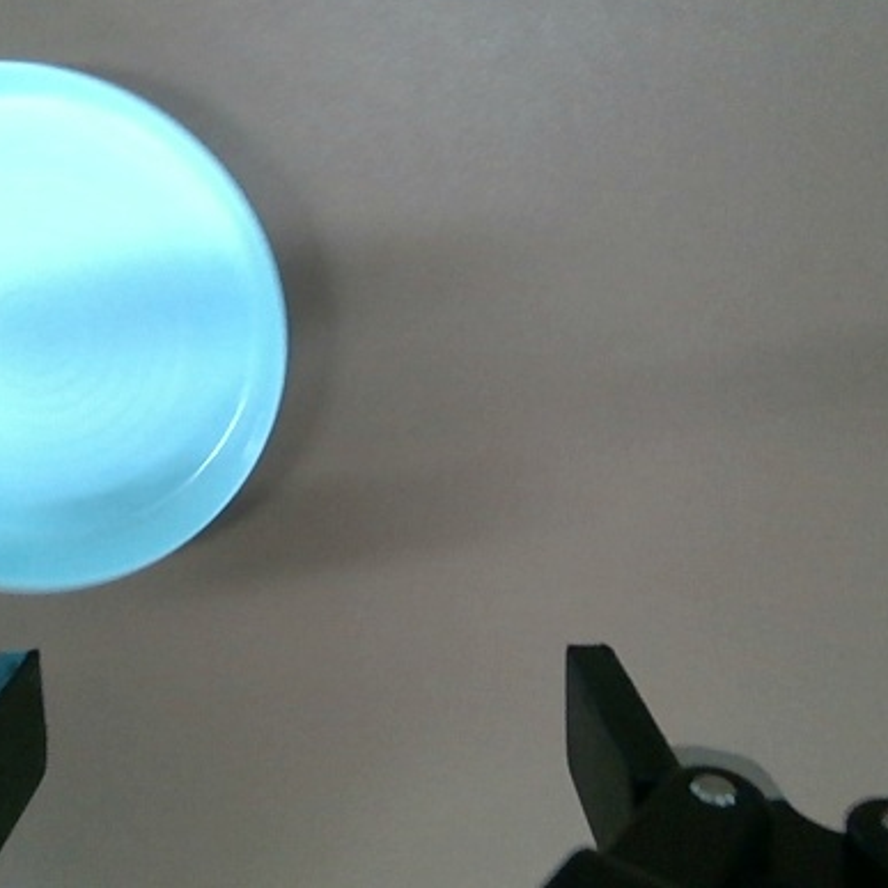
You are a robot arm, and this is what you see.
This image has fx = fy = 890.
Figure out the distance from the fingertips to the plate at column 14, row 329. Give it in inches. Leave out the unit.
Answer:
8.0
